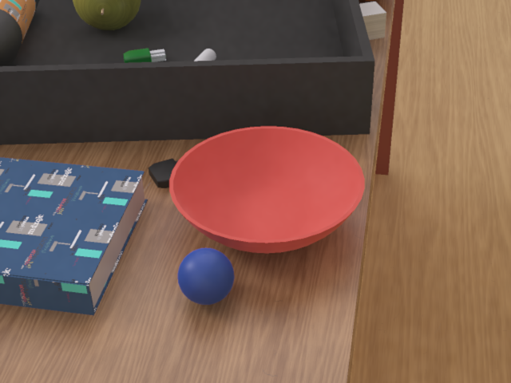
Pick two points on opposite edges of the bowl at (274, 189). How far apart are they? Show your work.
Real size: about 14.7 cm
Endpoints: (169, 189), (363, 189)
Size in pixels = 363 - 169 = 194 px
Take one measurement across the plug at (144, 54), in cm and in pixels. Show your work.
Real size: about 4.1 cm
Endpoints: (124, 56), (164, 54)
Size in pixels = sqrt((164 - 124)^2 + (56 - 54)^2) = 40 px
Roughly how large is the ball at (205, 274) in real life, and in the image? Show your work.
Real size: about 3.8 cm
Endpoints: (205, 248), (205, 304)
Size in pixels = 304 - 248 = 56 px
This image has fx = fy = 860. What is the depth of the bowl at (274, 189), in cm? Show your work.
Depth = focal length * real size / size in pixels = 860 * 14.7 / 194 = 65.2 cm
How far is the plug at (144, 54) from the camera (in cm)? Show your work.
Depth = focal length * real size / size in pixels = 860 * 4.1 / 40 = 88.1 cm
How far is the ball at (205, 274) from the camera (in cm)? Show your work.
Depth = focal length * real size / size in pixels = 860 * 3.8 / 56 = 58.4 cm
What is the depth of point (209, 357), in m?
0.573
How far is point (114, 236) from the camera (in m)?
0.641
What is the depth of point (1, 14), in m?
0.862
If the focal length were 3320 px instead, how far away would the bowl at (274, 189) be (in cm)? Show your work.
Depth = focal length * real size / size in pixels = 3320 * 14.7 / 194 = 251.6 cm
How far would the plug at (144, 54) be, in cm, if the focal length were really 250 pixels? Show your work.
Depth = focal length * real size / size in pixels = 250 * 4.1 / 40 = 25.6 cm
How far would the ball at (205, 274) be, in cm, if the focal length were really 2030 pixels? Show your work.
Depth = focal length * real size / size in pixels = 2030 * 3.8 / 56 = 137.8 cm
